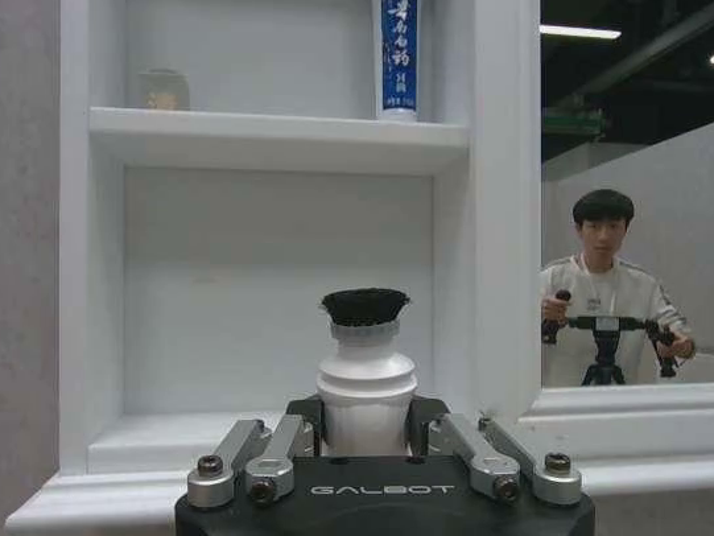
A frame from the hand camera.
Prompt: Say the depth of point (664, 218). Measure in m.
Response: 0.45

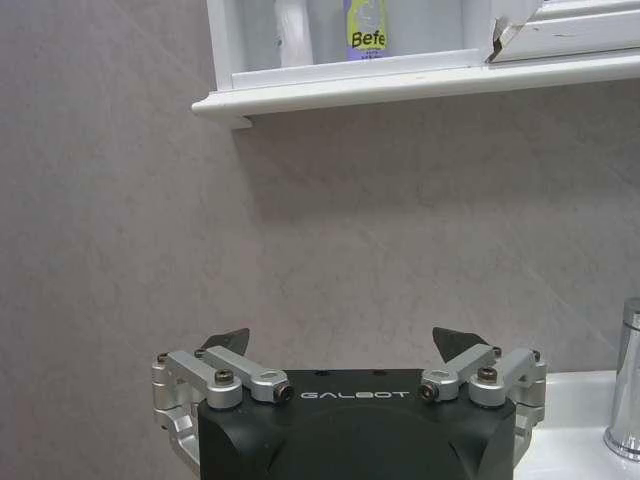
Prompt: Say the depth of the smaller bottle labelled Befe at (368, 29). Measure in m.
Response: 0.42

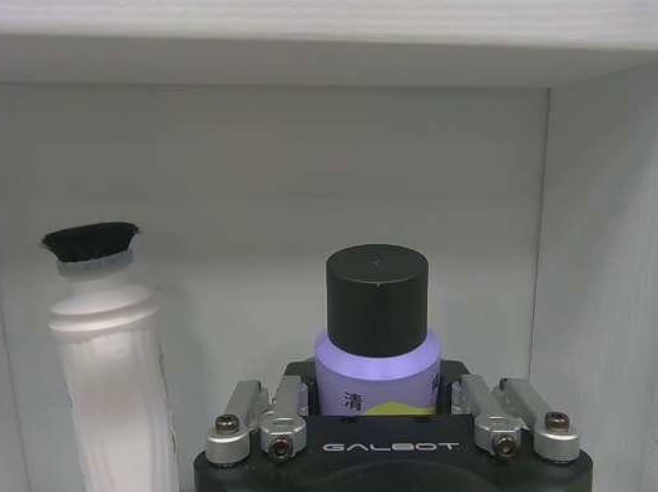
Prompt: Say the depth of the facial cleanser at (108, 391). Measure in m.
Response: 0.19

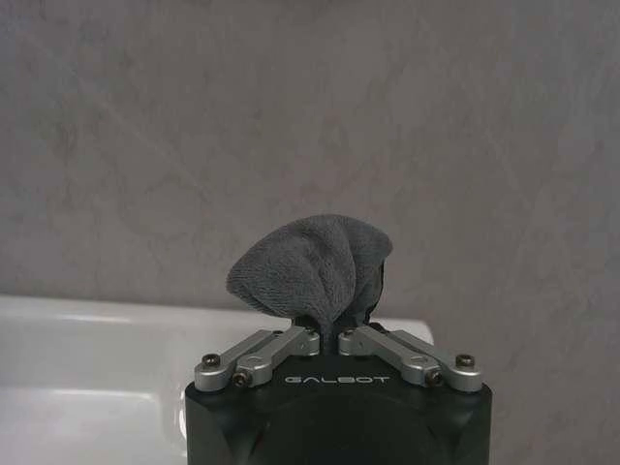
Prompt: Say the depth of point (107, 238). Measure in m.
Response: 0.29

